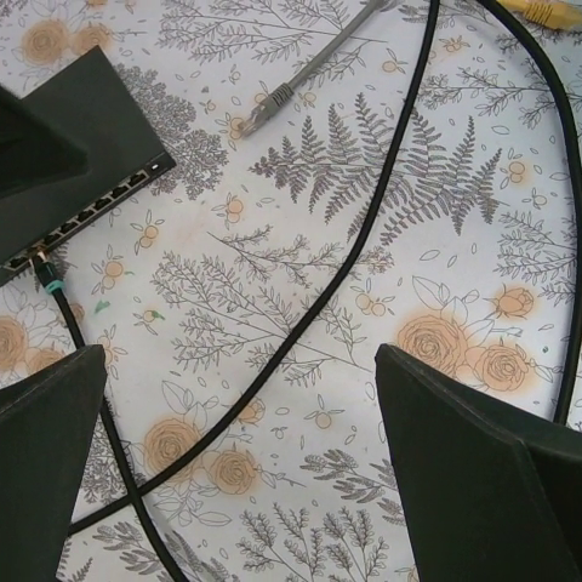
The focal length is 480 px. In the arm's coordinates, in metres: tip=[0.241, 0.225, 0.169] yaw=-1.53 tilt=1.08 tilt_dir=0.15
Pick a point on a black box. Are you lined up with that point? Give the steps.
Black box: pixel (86, 102)
Where the gripper would land if lowered straight down: (292, 373)
Offset right in the picture: about -0.136 m
Offset up in the picture: about 0.184 m
Picture right, in the arm's axes = (cos(yaw), sin(yaw)) = (cos(-1.53), sin(-1.53)) = (0.041, -0.999)
Picture up, in the arm's axes = (-sin(yaw), cos(yaw)) = (0.999, 0.041)
Move = offset right * picture right + offset up * picture up = -0.136 * (0.041, -0.999) + 0.184 * (0.999, 0.041) = (0.178, 0.143) m
Goal = tip + move = (0.241, 0.225) + (0.178, 0.143) = (0.419, 0.368) m
Length of the move = sqrt(0.178^2 + 0.143^2) = 0.228 m
Lined up (within 0.02 m)? 0.228 >= 0.02, so no
